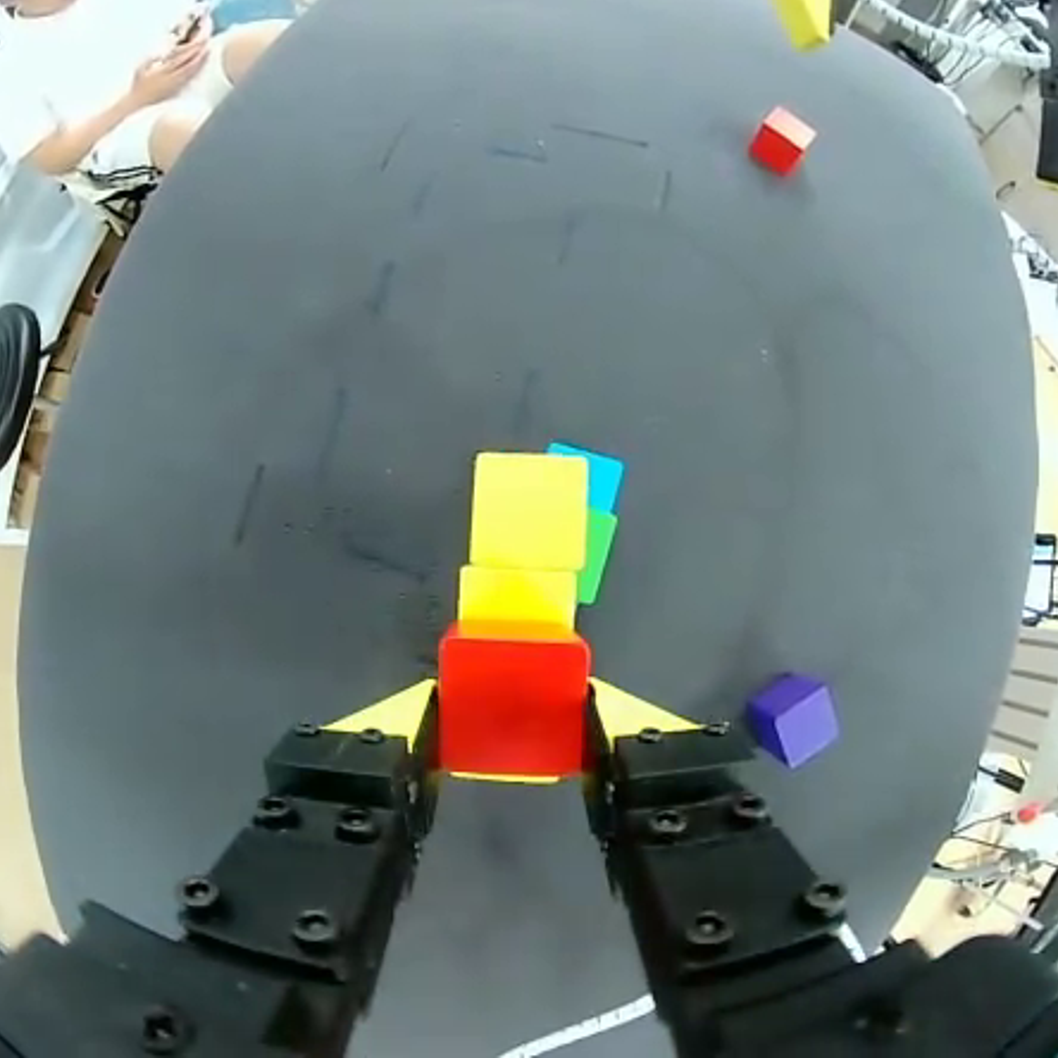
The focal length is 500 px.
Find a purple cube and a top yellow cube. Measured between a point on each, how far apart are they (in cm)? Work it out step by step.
Purple cube: at (789, 718), depth ≈ 18.1 cm
Top yellow cube: at (530, 496), depth ≈ 13.4 cm
Difference across the image ≈ 15.3 cm
Depth difference = 18.1 − 13.4 = 4.7 cm
Total distance = √(difference across the image² + depth difference²) = √(15.3² + 4.7²) = 16.0 cm
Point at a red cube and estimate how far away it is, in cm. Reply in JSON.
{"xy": [511, 675], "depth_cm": 10.4}
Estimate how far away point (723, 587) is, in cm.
21.8
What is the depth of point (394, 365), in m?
0.23
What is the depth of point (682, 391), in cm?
22.7
